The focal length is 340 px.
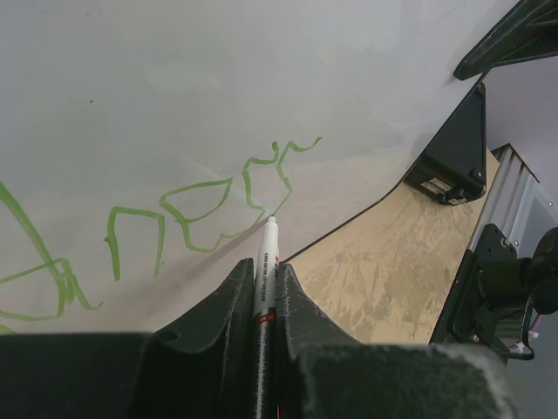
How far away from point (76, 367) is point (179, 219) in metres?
0.11

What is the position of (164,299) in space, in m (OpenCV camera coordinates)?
(-0.068, 0.049, 0.191)

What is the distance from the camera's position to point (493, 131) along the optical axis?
2.043 feet

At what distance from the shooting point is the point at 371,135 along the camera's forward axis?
195 millimetres

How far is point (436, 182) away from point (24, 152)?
0.44 m

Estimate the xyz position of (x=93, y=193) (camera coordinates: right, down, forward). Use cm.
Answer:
(-5.4, -0.5, 9.5)

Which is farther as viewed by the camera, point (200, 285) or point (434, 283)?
point (434, 283)

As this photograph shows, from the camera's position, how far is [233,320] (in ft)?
0.26

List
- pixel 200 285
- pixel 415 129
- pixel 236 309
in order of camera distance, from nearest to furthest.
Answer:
pixel 236 309, pixel 200 285, pixel 415 129

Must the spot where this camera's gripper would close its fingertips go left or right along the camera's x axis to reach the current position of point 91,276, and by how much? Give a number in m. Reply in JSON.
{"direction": "left", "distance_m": 0.064}

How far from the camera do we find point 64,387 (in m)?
0.03

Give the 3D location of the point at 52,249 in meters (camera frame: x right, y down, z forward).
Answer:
(-0.070, 0.011, 0.102)

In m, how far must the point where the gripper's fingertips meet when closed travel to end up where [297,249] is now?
0.14

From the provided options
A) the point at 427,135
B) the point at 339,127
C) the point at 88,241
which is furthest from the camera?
the point at 427,135

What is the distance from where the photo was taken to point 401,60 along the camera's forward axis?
0.478ft

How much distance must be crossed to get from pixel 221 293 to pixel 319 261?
10.88 inches

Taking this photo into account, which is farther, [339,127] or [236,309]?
[339,127]

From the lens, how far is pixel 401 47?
5.38 inches

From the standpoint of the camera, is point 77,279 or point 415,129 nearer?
point 77,279

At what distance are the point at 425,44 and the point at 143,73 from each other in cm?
12.4

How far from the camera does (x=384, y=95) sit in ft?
0.54

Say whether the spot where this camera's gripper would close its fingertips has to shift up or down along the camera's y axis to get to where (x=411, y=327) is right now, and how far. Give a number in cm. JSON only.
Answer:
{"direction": "down", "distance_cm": 11.3}

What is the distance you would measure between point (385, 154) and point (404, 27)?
0.397 feet

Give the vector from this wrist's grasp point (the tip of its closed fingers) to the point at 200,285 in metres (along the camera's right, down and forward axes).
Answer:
(-0.044, 0.021, 0.062)

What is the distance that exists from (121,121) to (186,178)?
0.119 ft

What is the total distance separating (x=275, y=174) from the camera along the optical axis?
0.516 ft

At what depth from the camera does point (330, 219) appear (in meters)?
0.28
